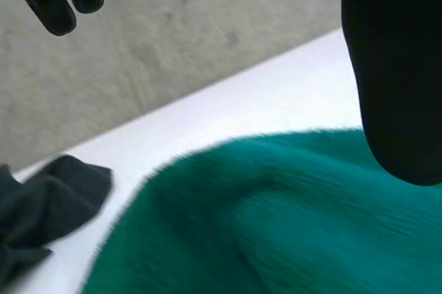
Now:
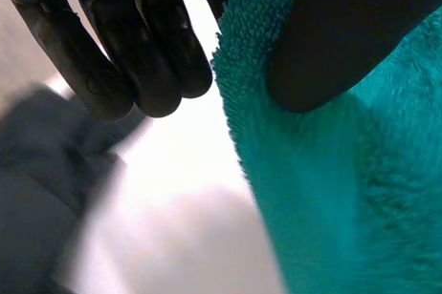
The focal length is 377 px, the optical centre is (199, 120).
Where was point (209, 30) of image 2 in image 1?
[186, 140]
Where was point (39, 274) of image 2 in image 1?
out of view
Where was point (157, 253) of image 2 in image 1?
out of view
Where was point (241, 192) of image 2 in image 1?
out of view
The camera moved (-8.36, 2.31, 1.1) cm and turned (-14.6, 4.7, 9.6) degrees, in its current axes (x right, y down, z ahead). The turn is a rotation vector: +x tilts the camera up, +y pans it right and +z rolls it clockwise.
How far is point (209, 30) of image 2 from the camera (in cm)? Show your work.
Same point in image 1: (186, 140)
Lens distortion: small
Corrected for the turn = (186, 140) rotated by (14.6, -4.7, -9.6) degrees = (150, 48)
Shift in x = 150 - 209 = -59 px
Pixels from centre = 150 - 199 = -49 px
Depth = (focal length * move right - pixels from centre * move ahead) / shift = (377 * (-8.36) - (-49) * 1.1) / (-59) = (-3151.72 - (-53.9)) / (-59) = -3097.82 / (-59) = 52.5 cm
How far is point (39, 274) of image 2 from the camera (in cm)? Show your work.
Same point in image 1: out of view, so can't triangulate
Depth by eye: about 23.0 cm
